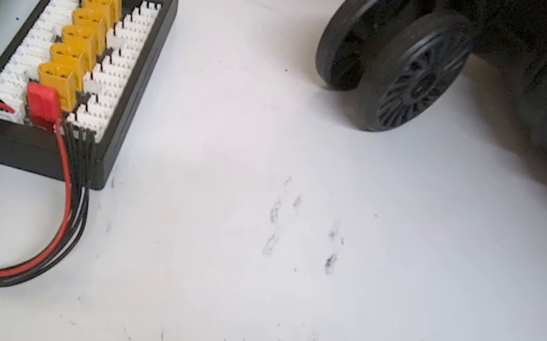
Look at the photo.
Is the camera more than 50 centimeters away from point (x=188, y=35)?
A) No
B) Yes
A) No
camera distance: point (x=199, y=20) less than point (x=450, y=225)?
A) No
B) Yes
A) No
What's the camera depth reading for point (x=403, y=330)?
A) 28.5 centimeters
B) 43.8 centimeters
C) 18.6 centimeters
C) 18.6 centimeters
